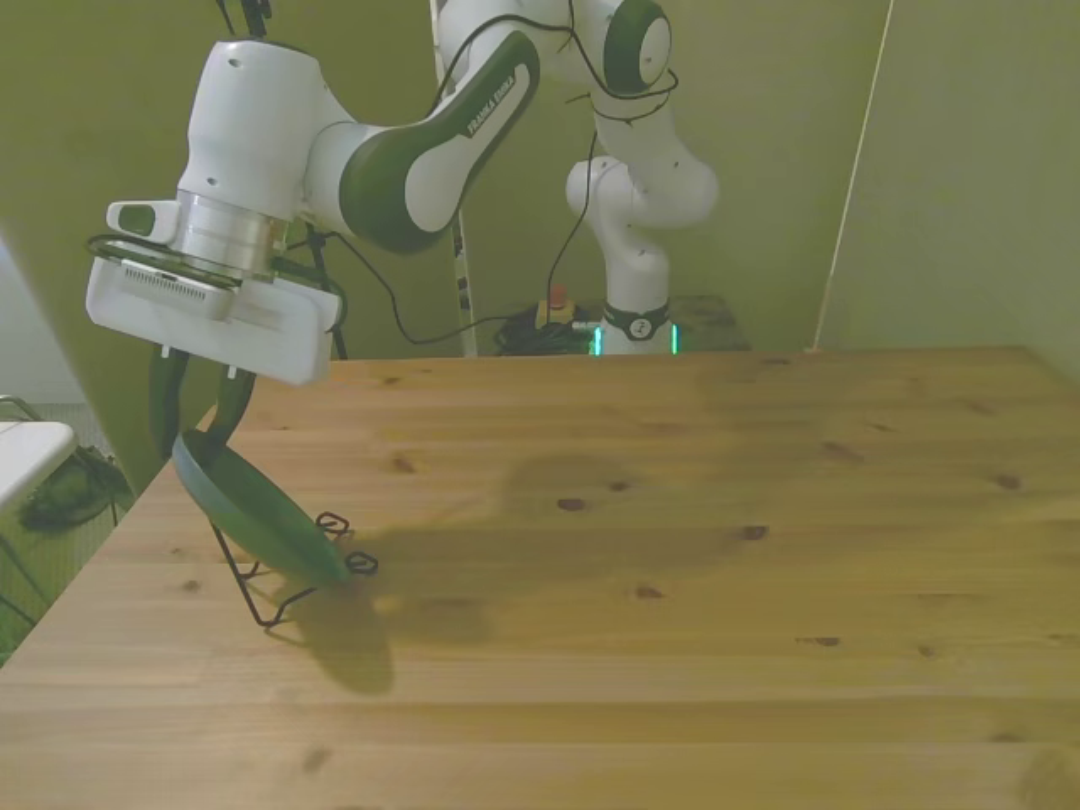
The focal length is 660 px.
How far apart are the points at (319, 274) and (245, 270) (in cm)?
5.5
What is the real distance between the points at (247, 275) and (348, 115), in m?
0.169
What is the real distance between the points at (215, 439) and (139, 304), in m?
0.124
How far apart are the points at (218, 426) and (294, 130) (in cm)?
24.7
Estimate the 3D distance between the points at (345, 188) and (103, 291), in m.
0.217
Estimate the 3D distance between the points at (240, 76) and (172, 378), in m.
0.248
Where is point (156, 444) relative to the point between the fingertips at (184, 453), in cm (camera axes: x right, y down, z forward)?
-1.9, -0.8, -1.0
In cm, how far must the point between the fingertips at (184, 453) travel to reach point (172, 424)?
2.9
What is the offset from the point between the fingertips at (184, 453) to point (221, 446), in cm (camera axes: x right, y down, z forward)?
3.4, -0.6, -0.4
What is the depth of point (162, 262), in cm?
52.2
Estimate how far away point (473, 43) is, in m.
0.591
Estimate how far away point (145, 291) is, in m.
0.535
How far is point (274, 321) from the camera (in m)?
0.531
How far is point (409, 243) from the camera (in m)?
0.538
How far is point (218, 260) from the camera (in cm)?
50.3
